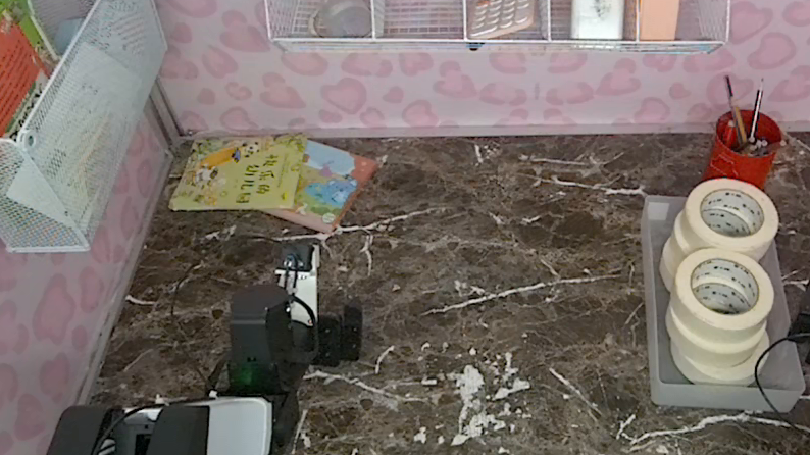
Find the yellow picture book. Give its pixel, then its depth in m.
(223, 172), 1.184 m
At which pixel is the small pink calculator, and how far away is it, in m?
(506, 9), 0.958 m
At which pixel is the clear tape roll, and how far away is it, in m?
(332, 19), 0.950 m
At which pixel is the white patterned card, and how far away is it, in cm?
(599, 10), 95.4 cm
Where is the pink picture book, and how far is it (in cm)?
(332, 179), 116.2 cm
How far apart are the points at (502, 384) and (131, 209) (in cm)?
64.3
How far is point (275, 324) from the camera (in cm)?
75.1
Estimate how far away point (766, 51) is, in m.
1.164
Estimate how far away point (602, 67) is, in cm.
118.8
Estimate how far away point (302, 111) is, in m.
1.249
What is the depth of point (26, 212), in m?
0.811
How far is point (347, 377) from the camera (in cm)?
96.8
